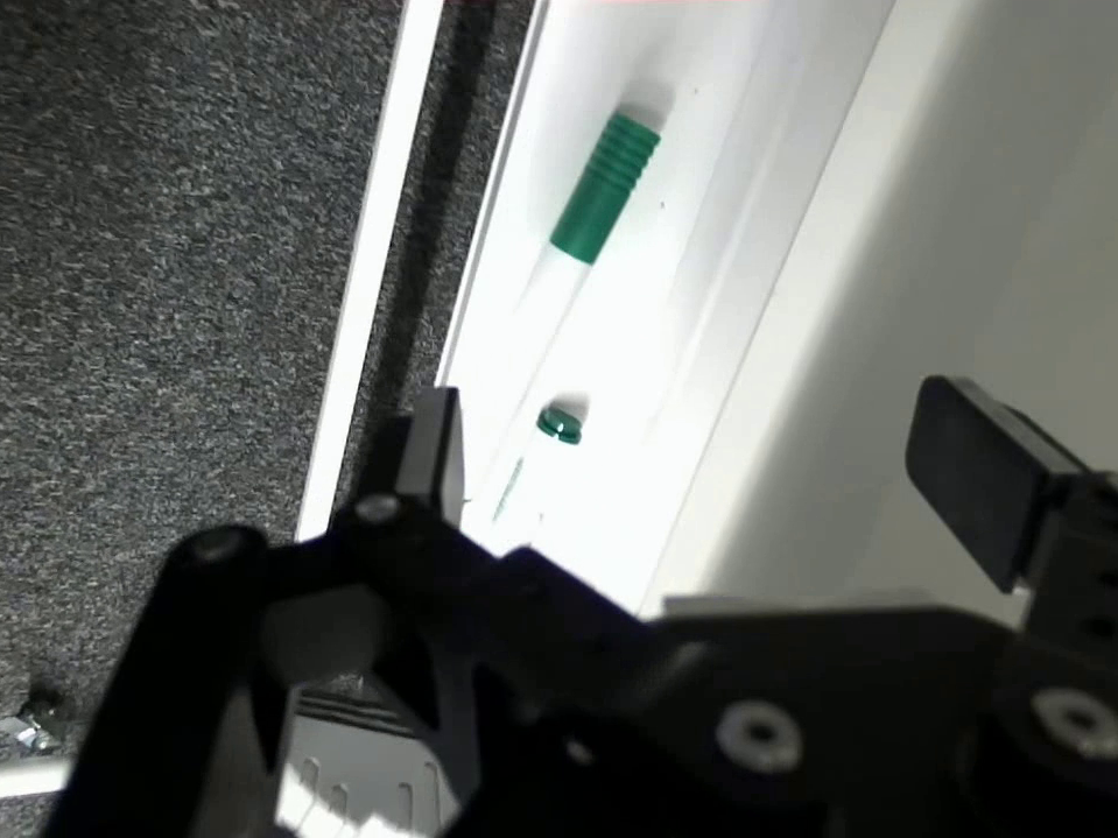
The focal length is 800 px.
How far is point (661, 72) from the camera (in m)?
0.245
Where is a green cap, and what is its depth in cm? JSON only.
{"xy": [626, 142], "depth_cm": 23.7}
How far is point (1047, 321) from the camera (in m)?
0.461
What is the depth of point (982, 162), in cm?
50.0
